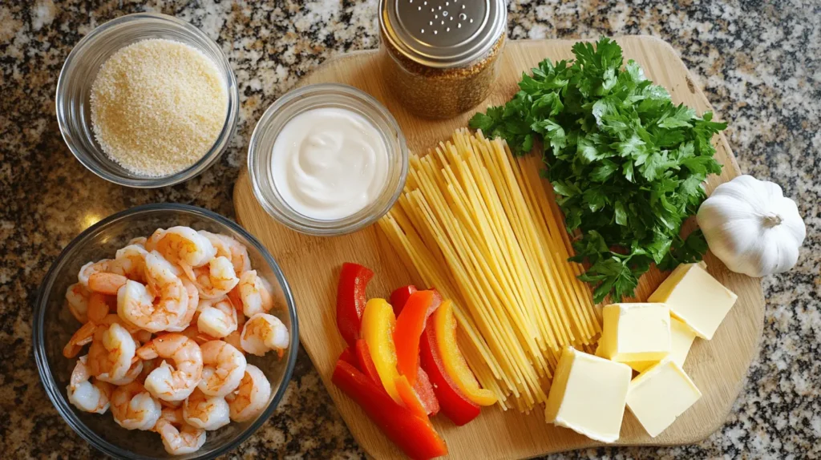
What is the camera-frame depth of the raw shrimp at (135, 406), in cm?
57.4
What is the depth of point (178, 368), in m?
0.567
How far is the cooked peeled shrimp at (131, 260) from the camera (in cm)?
58.0
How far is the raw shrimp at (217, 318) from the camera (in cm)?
58.2
